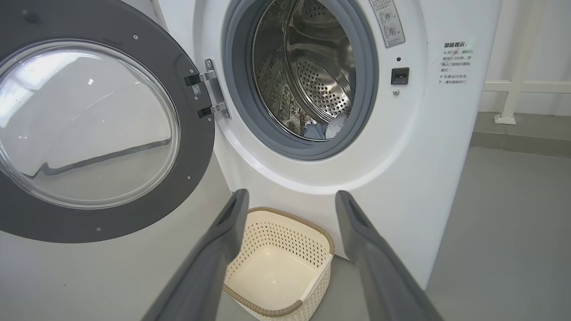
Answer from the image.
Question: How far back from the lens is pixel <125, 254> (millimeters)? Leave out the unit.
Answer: 712

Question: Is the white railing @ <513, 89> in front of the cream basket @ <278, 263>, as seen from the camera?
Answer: No

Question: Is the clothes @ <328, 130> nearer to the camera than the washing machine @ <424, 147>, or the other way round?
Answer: washing machine

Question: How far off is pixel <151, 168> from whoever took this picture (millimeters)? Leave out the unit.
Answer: 443

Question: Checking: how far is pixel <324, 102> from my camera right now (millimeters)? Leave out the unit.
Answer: 696

